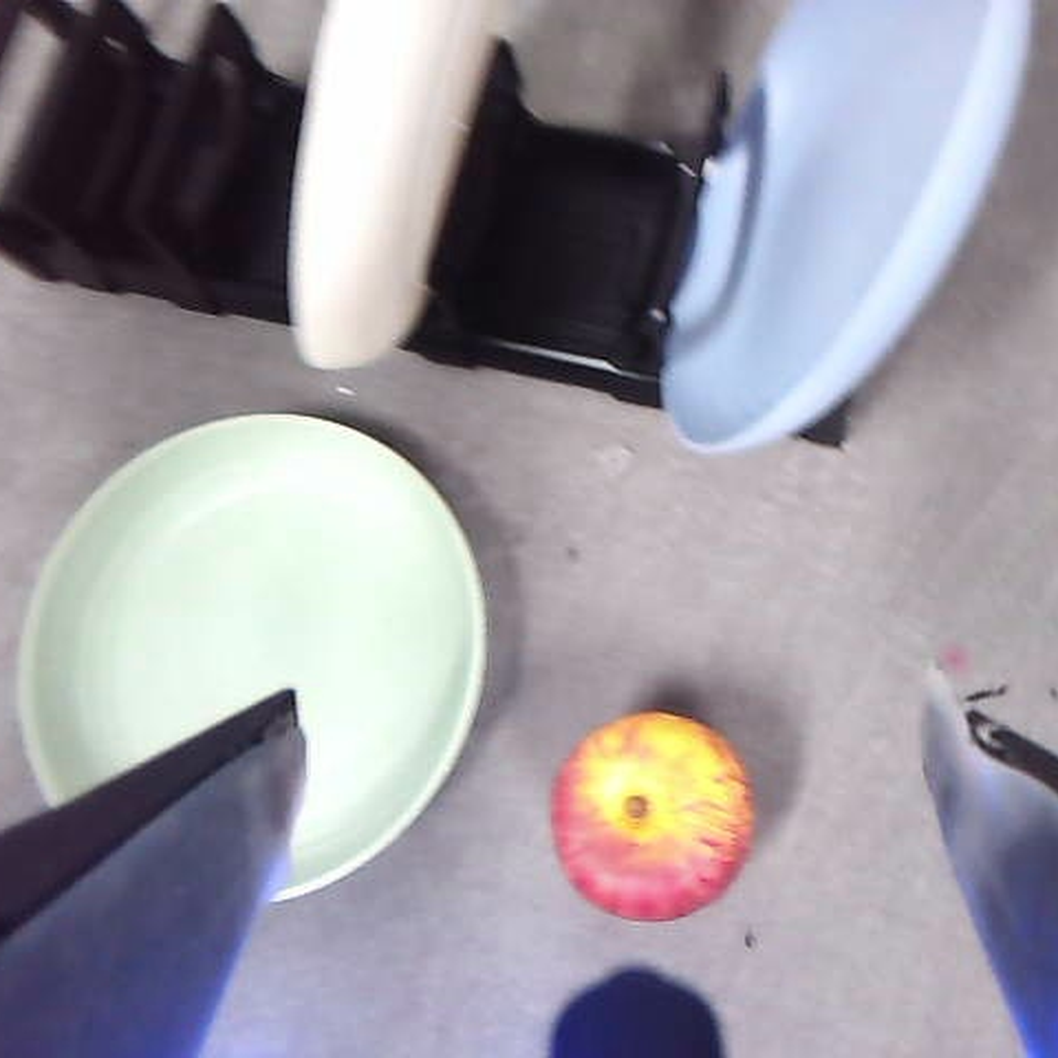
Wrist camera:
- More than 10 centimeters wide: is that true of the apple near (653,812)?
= no
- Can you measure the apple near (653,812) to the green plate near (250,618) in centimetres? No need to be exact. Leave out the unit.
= 21
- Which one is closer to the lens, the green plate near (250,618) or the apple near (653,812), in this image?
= apple
